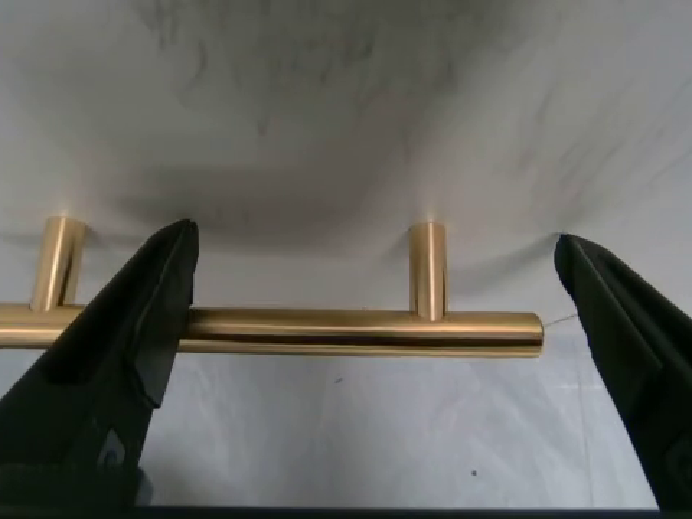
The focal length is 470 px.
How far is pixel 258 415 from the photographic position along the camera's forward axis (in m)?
0.49

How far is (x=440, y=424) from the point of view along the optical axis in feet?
1.61

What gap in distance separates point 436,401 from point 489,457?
7.7cm

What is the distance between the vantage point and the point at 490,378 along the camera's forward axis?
0.50 metres

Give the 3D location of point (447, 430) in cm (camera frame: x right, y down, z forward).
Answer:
(10.5, 17.8, 48.9)

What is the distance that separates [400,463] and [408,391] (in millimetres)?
72

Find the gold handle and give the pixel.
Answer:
[319, 330]

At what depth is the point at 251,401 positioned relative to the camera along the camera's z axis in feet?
1.64

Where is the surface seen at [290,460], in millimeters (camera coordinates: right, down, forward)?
(-58, 208, 484)

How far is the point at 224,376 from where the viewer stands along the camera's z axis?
503 mm

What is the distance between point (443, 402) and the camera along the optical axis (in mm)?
495

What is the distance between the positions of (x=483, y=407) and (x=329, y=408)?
16.2cm

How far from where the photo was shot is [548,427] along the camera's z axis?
48.8 centimetres

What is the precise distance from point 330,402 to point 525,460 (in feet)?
0.68

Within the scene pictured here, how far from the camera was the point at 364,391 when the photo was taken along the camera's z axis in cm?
49.9
